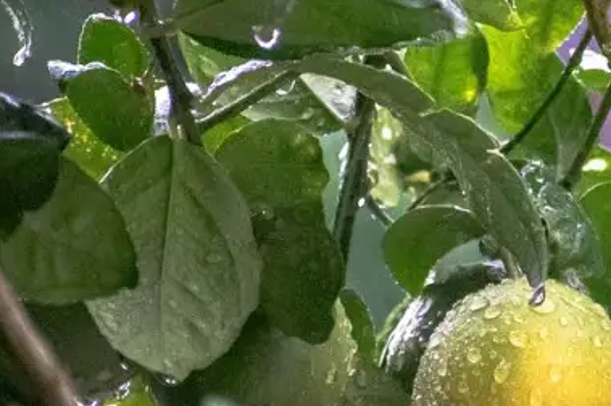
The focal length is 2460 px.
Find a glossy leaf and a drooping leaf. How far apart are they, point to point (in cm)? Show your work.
Glossy leaf: at (179, 258), depth ≈ 58.8 cm
Drooping leaf: at (463, 160), depth ≈ 58.3 cm
Gap in the image plane ≈ 7.2 cm
Depth gap = 58.8 - 58.3 = 0.5 cm
Total distance = sqrt(gap in the image plane^2 + depth gap^2) = sqrt(7.2^2 + 0.5^2) = 7.2 cm
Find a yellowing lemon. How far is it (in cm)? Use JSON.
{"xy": [526, 401], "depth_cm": 60.3}
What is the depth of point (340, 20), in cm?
55.7
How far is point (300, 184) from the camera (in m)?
0.630
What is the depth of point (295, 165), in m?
0.629
